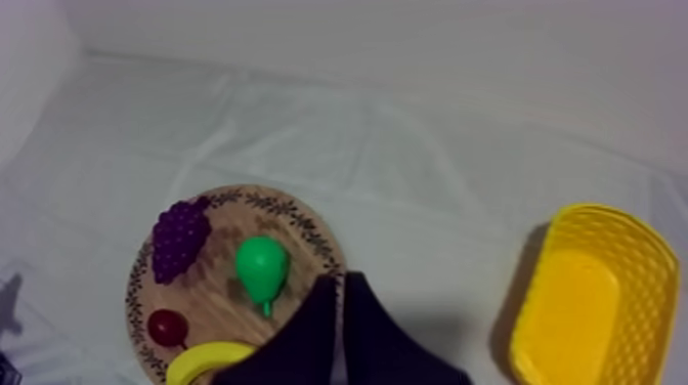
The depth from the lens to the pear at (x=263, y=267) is 16.8 inches.
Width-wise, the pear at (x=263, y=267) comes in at 2.4 inches.
